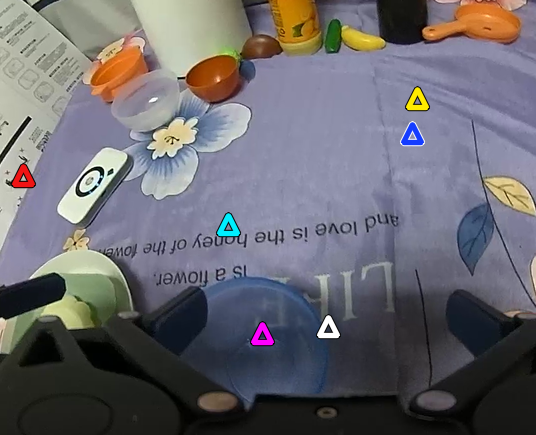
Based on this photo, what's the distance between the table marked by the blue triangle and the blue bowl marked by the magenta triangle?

About 22.1 cm apart.

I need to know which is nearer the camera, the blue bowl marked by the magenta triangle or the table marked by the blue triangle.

The blue bowl is closer.

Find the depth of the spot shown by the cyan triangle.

The depth is 32.2 cm.

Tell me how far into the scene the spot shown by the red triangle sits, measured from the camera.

It's 50.3 cm away.

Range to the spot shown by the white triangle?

24.6 cm, roughly.

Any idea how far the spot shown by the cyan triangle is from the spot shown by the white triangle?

My estimate is 12.7 cm.

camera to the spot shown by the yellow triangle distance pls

Looks like 34.2 cm.

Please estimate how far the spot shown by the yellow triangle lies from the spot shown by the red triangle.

It comes to 57.4 cm.

